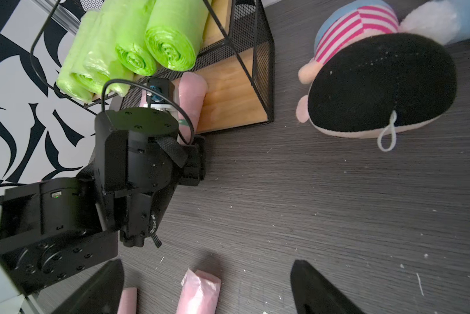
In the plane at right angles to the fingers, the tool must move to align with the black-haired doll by 14.6 centimetres to the right and 6.5 centimetres up.
